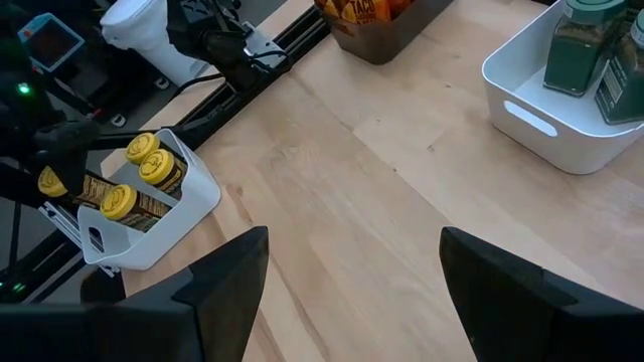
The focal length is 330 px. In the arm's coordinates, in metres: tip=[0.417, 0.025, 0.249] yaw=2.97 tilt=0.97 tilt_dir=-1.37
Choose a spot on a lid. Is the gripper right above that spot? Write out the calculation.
Lid: at (157, 165)
Spot straight below the gripper: (458, 321)
Offset right in the picture ≈ -0.327 m
Offset up in the picture ≈ 0.197 m
Picture right, in the arm's axes = (cos(yaw), sin(yaw)) = (cos(2.97), sin(2.97)) = (-0.985, 0.171)
Picture up, in the arm's axes = (-sin(yaw), cos(yaw)) = (-0.171, -0.985)
Move = offset right × picture right + offset up × picture up = -0.327 × (-0.985, 0.171) + 0.197 × (-0.171, -0.985) = (0.288, -0.250) m
Target = tip + move = (0.417, 0.025) + (0.288, -0.250) = (0.705, -0.225) m
Length of the move = √(0.288² + (-0.250)²) = 0.381 m
Lined up (within 0.02 m)? 0.381 ≥ 0.02, so no
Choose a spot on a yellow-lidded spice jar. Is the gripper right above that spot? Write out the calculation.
Yellow-lidded spice jar: at (131, 207)
Spot straight below the gripper: (458, 321)
Offset right in the picture ≈ -0.362 m
Offset up in the picture ≈ 0.142 m
Picture right, in the arm's axes = (cos(yaw), sin(yaw)) = (cos(2.97), sin(2.97)) = (-0.985, 0.171)
Picture up, in the arm's axes = (-sin(yaw), cos(yaw)) = (-0.171, -0.985)
Move = offset right × picture right + offset up × picture up = -0.362 × (-0.985, 0.171) + 0.142 × (-0.171, -0.985) = (0.332, -0.202) m
Target = tip + move = (0.417, 0.025) + (0.332, -0.202) = (0.749, -0.177) m
Length of the move = √(0.332² + (-0.202)²) = 0.389 m
Lined up (within 0.02 m)? 0.389 ≥ 0.02, so no
